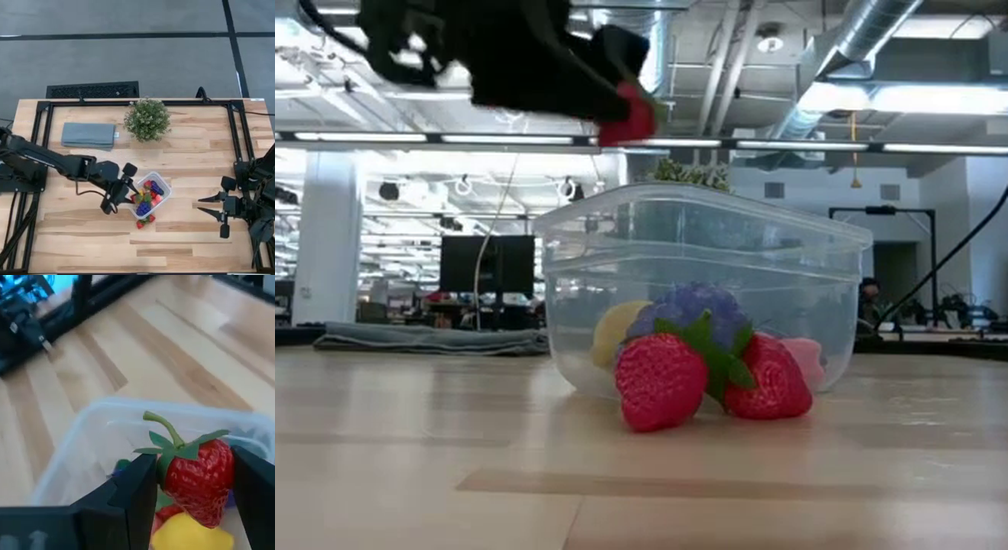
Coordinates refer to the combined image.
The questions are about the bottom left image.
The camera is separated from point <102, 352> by 0.416 meters.
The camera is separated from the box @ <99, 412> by 0.224 meters.
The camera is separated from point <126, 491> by 0.067 meters.
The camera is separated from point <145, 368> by 0.356 meters.
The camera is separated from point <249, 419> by 0.162 meters.
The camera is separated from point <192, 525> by 0.182 meters.
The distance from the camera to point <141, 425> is 0.220 meters.
